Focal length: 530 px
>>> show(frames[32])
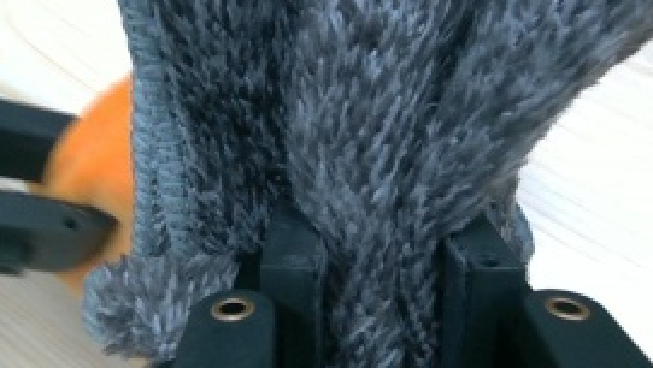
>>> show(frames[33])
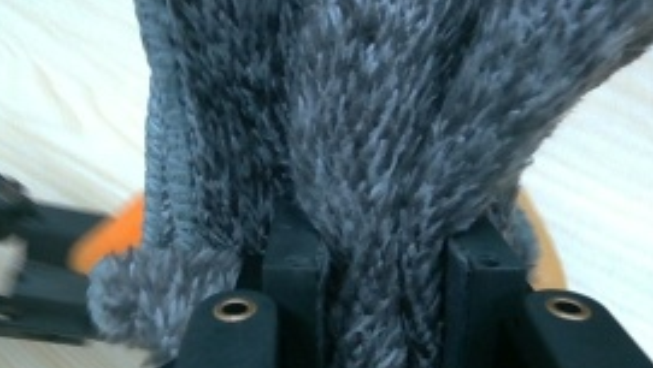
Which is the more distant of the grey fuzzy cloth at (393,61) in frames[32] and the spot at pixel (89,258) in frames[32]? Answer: The spot at pixel (89,258) in frames[32]
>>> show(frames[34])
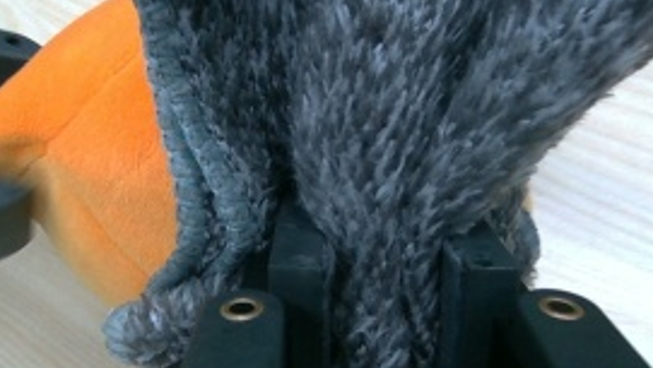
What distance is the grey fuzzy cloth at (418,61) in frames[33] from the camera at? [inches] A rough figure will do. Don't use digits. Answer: Three inches
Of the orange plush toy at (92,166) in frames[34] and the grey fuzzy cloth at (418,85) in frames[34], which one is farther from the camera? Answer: The orange plush toy
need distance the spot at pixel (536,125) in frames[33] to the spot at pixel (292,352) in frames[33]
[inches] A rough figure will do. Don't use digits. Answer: Two inches
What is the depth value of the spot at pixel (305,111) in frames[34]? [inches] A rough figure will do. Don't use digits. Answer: Three inches
